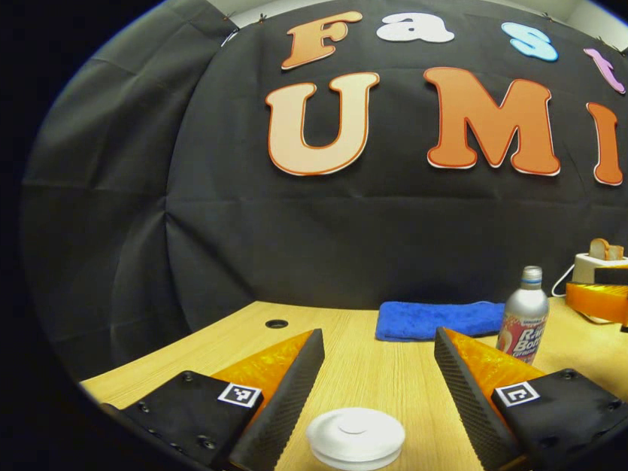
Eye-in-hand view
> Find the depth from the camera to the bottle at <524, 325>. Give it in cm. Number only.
17.1
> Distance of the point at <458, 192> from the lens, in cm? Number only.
46.6
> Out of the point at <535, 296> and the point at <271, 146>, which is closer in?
point at <535, 296>
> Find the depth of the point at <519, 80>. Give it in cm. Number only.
32.2
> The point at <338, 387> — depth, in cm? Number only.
30.0
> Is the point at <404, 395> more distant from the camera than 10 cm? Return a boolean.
true
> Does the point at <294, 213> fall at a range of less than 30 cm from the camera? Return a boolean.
false
